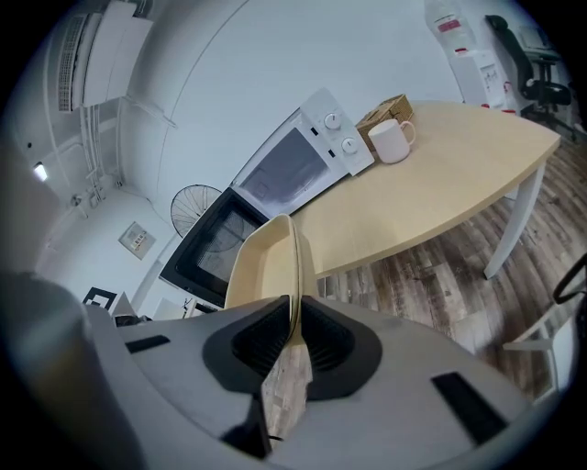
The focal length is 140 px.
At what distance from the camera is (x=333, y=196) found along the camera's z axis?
0.455 m

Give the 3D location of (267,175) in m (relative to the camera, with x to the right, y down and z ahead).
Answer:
(-0.099, -0.200, 0.469)

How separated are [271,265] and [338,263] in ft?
0.478

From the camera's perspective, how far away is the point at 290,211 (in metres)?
0.569

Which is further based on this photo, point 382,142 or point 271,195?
point 271,195

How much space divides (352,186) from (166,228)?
3.387 m

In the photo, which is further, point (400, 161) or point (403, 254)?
point (403, 254)

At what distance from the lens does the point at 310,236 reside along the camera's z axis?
0.415 metres

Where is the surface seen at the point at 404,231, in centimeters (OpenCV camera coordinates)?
(19.6, 0.0, 21.0)

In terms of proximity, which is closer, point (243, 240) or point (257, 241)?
point (257, 241)

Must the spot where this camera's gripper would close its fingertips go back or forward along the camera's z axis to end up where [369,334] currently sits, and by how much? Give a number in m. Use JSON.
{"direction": "back", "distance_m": 0.054}

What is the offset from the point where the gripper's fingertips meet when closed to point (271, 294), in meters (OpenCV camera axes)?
(-0.027, 0.035, 0.078)

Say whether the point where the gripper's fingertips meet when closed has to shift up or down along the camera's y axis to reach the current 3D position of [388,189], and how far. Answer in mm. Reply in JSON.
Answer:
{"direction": "up", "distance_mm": 156}

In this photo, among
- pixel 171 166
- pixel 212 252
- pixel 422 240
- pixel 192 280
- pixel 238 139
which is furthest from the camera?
pixel 171 166

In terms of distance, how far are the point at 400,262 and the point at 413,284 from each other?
0.631ft

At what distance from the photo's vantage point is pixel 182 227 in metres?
1.349

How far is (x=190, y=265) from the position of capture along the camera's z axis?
0.298 metres

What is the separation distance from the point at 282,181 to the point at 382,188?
1.083ft

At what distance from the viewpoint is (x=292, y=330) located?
4.12 inches

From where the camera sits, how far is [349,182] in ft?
1.421

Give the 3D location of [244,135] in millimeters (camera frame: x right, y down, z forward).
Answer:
(-481, -915, 1119)

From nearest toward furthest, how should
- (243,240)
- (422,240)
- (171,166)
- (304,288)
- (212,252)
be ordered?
(304,288)
(422,240)
(212,252)
(243,240)
(171,166)

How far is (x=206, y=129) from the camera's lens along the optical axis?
109.7cm

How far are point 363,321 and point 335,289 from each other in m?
1.185

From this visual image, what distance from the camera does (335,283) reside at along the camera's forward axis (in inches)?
45.80

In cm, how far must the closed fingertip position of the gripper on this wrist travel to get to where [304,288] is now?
2.1

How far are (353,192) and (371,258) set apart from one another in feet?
0.739
